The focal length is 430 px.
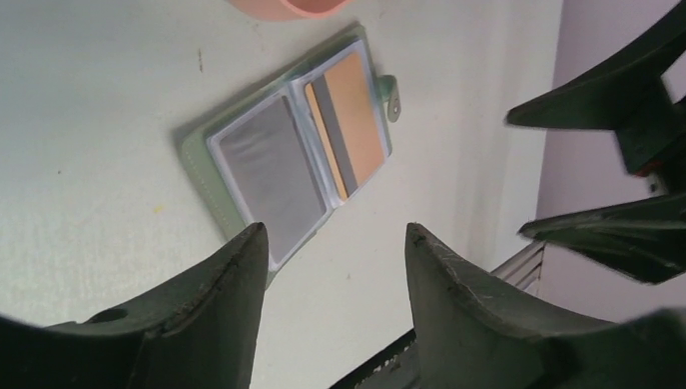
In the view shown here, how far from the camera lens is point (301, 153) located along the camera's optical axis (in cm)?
25.6

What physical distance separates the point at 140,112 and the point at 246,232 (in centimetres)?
9.6

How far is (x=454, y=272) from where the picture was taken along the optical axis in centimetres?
9.8

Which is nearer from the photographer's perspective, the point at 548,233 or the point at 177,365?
the point at 177,365

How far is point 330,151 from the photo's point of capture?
0.27 m

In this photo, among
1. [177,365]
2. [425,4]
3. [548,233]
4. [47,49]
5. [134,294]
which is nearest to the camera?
[177,365]

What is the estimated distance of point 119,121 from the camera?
0.18m

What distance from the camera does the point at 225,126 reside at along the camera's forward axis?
0.22 metres

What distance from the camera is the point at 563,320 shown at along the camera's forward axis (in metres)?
0.07

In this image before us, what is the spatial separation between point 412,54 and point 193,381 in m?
0.32

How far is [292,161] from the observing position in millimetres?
252

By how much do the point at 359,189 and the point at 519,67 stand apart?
1.148 feet

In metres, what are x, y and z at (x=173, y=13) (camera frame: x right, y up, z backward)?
(-0.078, 0.083, -0.192)

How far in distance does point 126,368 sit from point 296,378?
0.28 metres

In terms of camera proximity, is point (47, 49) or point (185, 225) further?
point (185, 225)

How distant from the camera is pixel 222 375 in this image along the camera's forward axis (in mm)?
91

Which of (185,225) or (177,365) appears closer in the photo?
(177,365)

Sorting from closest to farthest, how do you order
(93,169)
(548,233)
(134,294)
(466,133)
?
1. (93,169)
2. (134,294)
3. (548,233)
4. (466,133)

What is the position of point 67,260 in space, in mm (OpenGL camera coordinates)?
(-114, -27, -177)

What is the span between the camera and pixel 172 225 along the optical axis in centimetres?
21.1

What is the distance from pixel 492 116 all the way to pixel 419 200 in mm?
178

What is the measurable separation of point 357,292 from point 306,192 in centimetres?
11.8

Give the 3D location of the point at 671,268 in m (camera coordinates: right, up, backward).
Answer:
(0.180, -0.040, -0.236)
